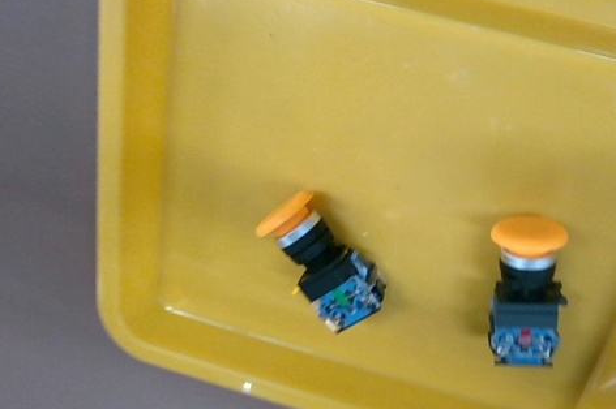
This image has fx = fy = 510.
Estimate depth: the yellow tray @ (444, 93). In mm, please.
It's roughly 264mm from the lens.
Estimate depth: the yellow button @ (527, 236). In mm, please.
It's roughly 260mm from the lens.
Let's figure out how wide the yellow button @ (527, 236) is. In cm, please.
That'd be about 3.9cm.
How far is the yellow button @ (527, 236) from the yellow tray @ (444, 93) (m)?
Looks like 0.087m.
